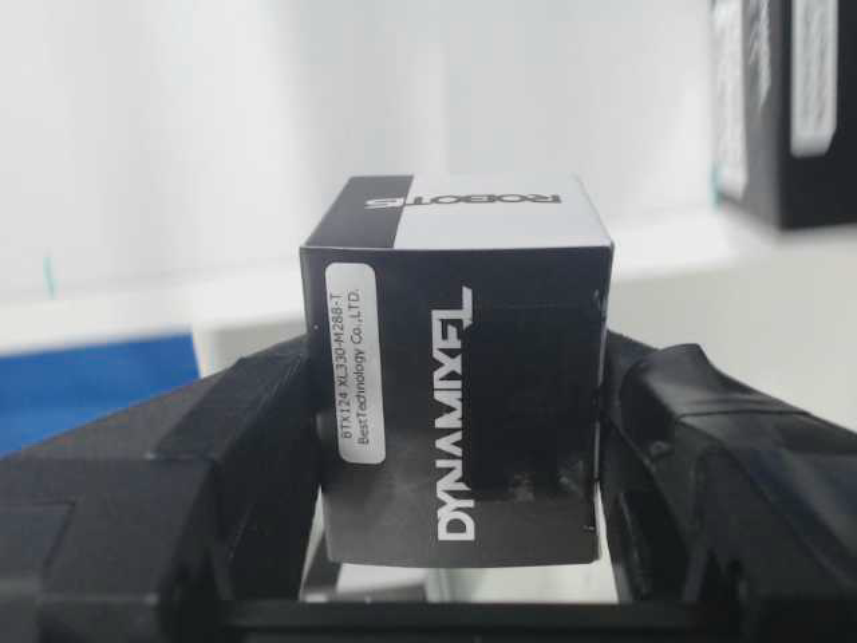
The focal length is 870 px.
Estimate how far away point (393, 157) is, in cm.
24.9
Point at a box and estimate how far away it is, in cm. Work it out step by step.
Position in the image: (458, 377)
Edges: (314, 371), (602, 373)
Span in the image = √((602 - 314)² + (373 - 371)²) = 288 px
True span ≈ 4.4 cm
Distance from the camera = focal length · true span / span in the image = 870 · 4.4 / 288 = 13.3 cm
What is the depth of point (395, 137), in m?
0.247
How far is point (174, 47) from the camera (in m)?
0.245
